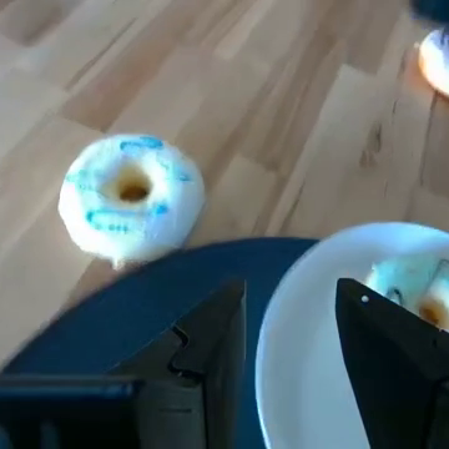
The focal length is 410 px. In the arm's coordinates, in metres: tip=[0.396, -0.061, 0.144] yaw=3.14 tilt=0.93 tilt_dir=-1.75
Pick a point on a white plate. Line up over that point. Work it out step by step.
White plate: pixel (304, 394)
Spot straight below the gripper: (227, 392)
Error right in the image ≈ 0.042 m
Error up in the image ≈ -0.002 m
Image right, in the arm's axes = (cos(yaw), sin(yaw)) = (cos(3.14), sin(3.14)) = (-1.000, 0.002)
Image up, in the arm's axes = (-sin(yaw), cos(yaw)) = (-0.002, -1.000)
Move = error right × image right + error up × image up = 0.042 × (-1.000, 0.002) + (-0.002) × (-0.002, -1.000) = (-0.042, 0.002) m
New position = tip + move = (0.396, -0.061) + (-0.042, 0.002) = (0.354, -0.059) m
Length of the move = √((-0.042)² + 0.002²) = 0.042 m
Lined up to begin with (within 0.02 m)? 0.042 ≥ 0.02, so no
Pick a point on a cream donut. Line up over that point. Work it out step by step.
Cream donut: pixel (130, 205)
Spot straight below the gripper: (227, 392)
Error right in the image ≈ -0.066 m
Error up in the image ≈ 0.096 m
Image right, in the arm's axes = (cos(yaw), sin(yaw)) = (cos(3.14), sin(3.14)) = (-1.000, 0.002)
Image up, in the arm's axes = (-sin(yaw), cos(yaw)) = (-0.002, -1.000)
Move = error right × image right + error up × image up = -0.066 × (-1.000, 0.002) + 0.096 × (-0.002, -1.000) = (0.066, -0.096) m
New position = tip + move = (0.396, -0.061) + (0.066, -0.096) = (0.462, -0.157) m
Length of the move = √(0.066² + (-0.096)²) = 0.116 m
Lined up to begin with (within 0.02 m)? 0.116 ≥ 0.02, so no
